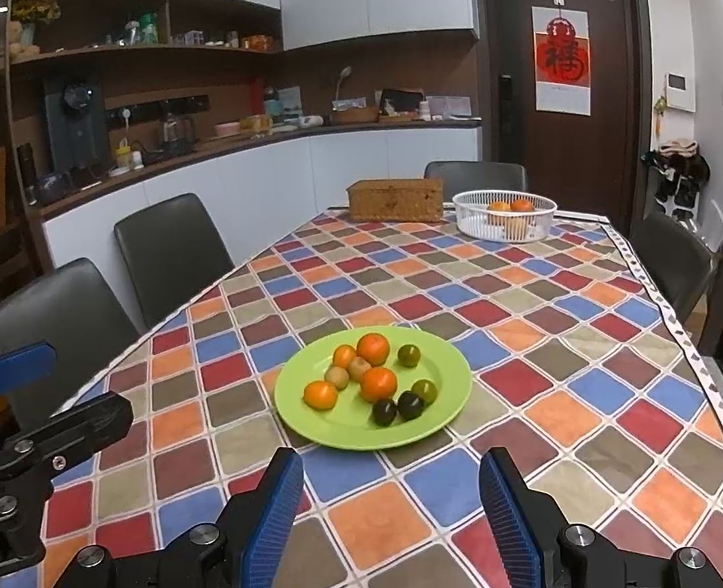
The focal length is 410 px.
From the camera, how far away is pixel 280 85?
2.336 m

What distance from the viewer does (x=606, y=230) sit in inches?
37.69

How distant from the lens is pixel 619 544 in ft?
0.766

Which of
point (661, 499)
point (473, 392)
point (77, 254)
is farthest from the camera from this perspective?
point (77, 254)

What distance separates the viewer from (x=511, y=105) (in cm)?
214.1

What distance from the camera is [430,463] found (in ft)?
1.150

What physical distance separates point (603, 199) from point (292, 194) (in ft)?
6.021

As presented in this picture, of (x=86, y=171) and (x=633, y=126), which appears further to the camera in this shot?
(x=633, y=126)

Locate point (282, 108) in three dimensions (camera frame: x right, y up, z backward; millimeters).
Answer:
(-509, 1184, -2384)

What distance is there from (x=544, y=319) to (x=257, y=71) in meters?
2.395

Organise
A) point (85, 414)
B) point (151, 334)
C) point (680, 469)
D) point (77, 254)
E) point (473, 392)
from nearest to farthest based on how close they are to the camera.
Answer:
point (85, 414)
point (680, 469)
point (473, 392)
point (151, 334)
point (77, 254)

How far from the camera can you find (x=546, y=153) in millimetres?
2188

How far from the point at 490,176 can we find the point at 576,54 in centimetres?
139.0

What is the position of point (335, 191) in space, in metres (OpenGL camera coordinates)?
(-0.148, 0.580, -2.248)

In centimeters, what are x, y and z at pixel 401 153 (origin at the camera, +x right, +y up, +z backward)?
(19.6, 74.0, -204.7)

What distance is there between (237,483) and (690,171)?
7.355 ft

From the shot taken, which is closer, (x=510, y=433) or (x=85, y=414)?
(x=85, y=414)

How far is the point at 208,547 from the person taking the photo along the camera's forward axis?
0.064 meters

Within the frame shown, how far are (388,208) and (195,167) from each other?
30.90 inches

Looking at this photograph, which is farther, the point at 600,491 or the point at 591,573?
the point at 600,491

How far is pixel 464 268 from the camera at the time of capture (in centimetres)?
76.7

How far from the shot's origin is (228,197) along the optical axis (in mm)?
1570

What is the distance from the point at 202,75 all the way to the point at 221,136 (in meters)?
0.420
